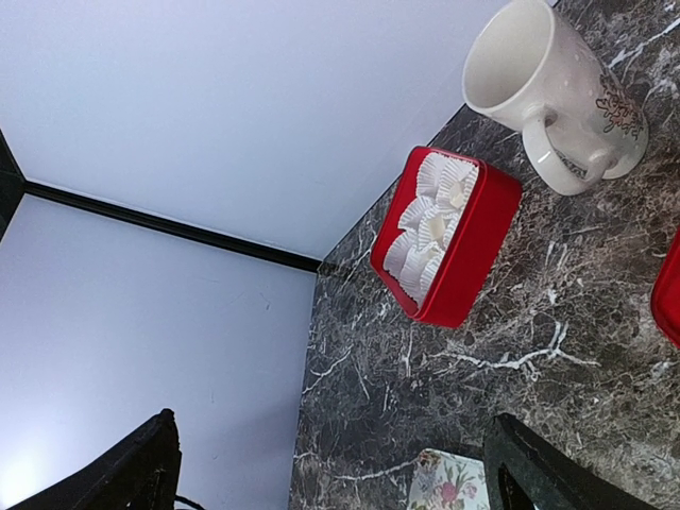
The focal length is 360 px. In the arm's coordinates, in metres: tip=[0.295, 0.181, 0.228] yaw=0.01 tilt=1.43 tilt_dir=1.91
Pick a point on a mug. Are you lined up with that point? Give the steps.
Mug: at (534, 77)
Spot straight below the gripper: (644, 429)
Offset right in the image: about 0.096 m, after correcting for the viewing angle (in raw pixels, the point is left of the landing spot)
Offset up in the image: about 0.156 m
Image right, in the arm's axes = (cos(yaw), sin(yaw)) = (cos(0.01), sin(0.01)) = (1.000, 0.010)
Image up, in the arm's axes = (-sin(yaw), cos(yaw)) = (-0.010, 1.000)
Move = offset right * image right + offset up * image up = 0.096 * (1.000, 0.010) + 0.156 * (-0.010, 1.000) = (0.094, 0.157) m
Target = tip + move = (0.295, 0.181) + (0.094, 0.157) = (0.389, 0.338) m
Distance to move = sqrt(0.094^2 + 0.157^2) = 0.183 m
Lined up (within 0.02 m)? 0.183 >= 0.02, so no
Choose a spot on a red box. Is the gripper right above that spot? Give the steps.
Red box: at (492, 206)
Spot straight below the gripper: (644, 429)
Offset right in the image: about -0.031 m
Offset up in the image: about 0.238 m
Image right, in the arm's axes = (cos(yaw), sin(yaw)) = (cos(0.01), sin(0.01)) = (1.000, 0.010)
Image up, in the arm's axes = (-sin(yaw), cos(yaw)) = (-0.010, 1.000)
Move = offset right * image right + offset up * image up = -0.031 * (1.000, 0.010) + 0.238 * (-0.010, 1.000) = (-0.033, 0.238) m
Target = tip + move = (0.295, 0.181) + (-0.033, 0.238) = (0.262, 0.419) m
Distance to move = sqrt((-0.033)^2 + 0.238^2) = 0.240 m
Lined up (within 0.02 m)? 0.240 >= 0.02, so no
